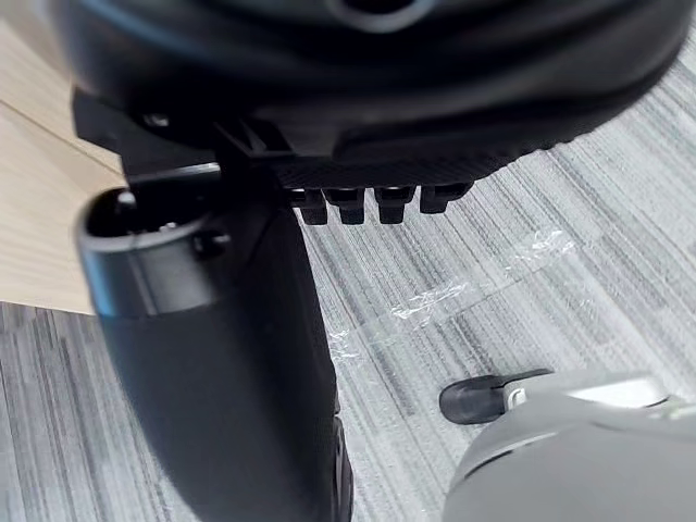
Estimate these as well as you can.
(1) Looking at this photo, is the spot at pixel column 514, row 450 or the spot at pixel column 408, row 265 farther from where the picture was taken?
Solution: The spot at pixel column 408, row 265
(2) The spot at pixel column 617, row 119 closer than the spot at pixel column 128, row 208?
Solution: Nope
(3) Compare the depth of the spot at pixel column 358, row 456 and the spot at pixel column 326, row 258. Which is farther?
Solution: The spot at pixel column 326, row 258
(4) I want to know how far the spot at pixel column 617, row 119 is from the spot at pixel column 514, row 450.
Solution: Approximately 25.7 inches
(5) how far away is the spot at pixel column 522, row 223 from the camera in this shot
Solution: Approximately 22.7 inches
